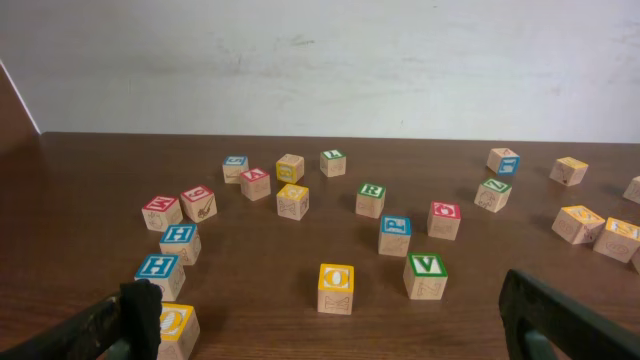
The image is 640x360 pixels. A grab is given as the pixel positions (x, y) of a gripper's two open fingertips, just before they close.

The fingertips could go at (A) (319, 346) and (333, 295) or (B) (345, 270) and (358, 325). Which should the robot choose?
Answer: B

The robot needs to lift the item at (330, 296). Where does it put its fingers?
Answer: [[307, 293], [363, 297]]

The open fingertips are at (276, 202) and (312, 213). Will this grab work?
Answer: Yes

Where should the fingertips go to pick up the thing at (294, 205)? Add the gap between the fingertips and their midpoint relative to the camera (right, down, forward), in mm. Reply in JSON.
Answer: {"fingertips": [[264, 202], [322, 215]], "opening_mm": 79, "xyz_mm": [-35, 35, 414]}

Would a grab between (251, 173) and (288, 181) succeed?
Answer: No

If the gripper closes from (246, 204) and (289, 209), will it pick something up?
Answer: No

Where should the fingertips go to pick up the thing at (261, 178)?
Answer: [[238, 196], [272, 183]]

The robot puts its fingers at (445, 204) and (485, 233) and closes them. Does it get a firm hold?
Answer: No

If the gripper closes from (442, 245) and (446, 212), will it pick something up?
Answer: Yes

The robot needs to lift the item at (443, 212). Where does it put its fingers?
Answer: [[418, 222], [464, 231]]

